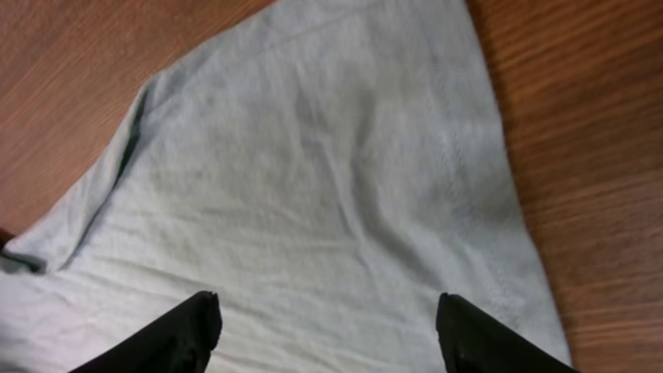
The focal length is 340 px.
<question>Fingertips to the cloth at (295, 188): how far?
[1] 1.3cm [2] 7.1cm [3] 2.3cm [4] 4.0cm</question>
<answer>2</answer>
